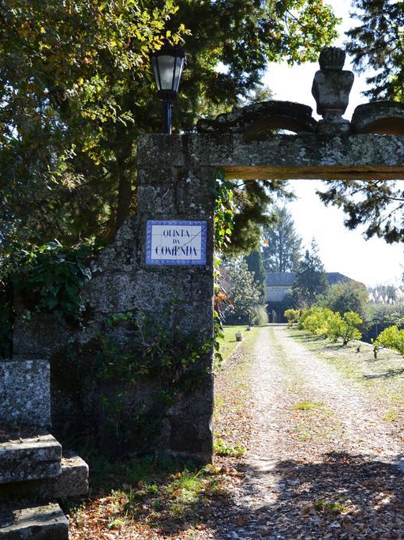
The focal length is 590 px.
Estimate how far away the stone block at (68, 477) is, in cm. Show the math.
Edges: (71, 455), (71, 497)
Actual size ≈ 28.2 cm
Size in the image = 497 − 455 = 42 px
Depth = focal length × actual size / size in the image = 590 × 28.2 / 42 = 396.1 cm
